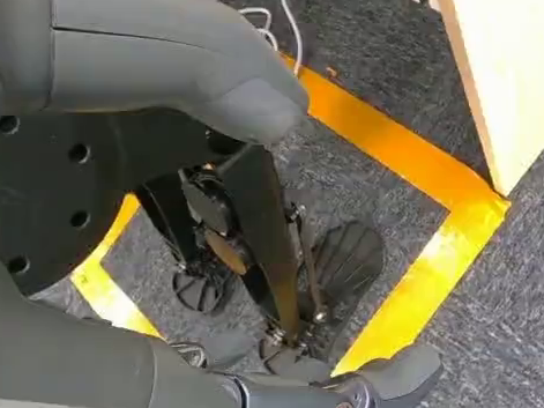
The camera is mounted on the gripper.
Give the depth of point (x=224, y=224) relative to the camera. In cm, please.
42.6 cm.

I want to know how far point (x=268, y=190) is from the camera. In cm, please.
42.3 cm.

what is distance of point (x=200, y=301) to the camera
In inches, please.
30.7 in.

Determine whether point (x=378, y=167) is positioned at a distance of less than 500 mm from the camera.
No.

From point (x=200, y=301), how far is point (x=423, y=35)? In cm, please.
53.6 cm.

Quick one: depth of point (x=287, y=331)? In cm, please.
60.5 cm.

